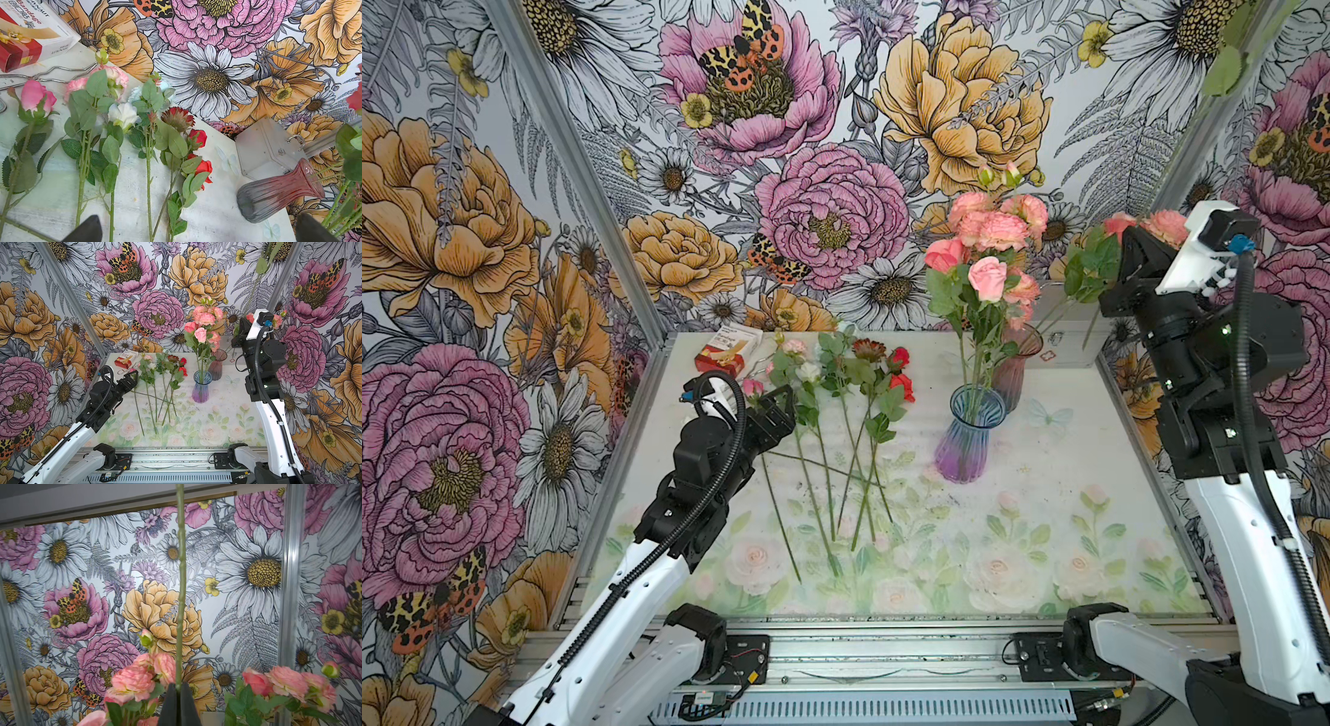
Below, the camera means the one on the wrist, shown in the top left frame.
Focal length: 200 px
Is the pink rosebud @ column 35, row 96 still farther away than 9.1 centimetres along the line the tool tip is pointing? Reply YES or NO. YES.
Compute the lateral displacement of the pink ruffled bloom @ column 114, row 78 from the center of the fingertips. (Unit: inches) left: 7
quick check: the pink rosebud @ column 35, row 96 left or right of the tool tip left
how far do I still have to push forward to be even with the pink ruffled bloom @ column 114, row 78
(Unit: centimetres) 34
